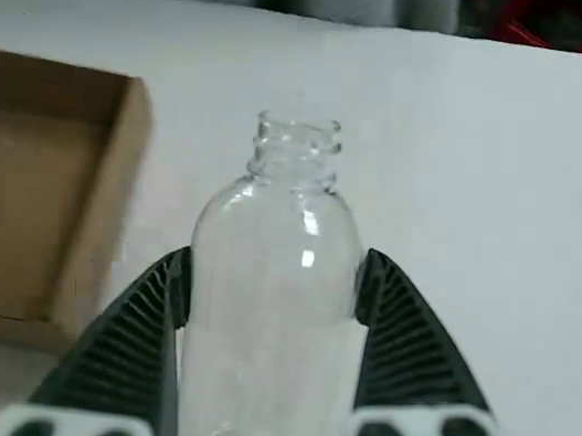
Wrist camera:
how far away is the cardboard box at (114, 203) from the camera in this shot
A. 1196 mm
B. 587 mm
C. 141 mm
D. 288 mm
D
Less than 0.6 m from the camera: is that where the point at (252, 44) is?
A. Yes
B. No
A
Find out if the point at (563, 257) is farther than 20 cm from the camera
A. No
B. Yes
B
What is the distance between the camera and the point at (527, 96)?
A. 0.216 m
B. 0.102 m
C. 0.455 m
C
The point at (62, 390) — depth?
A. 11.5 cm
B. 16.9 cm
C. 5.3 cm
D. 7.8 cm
D
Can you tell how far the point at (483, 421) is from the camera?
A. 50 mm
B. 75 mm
B
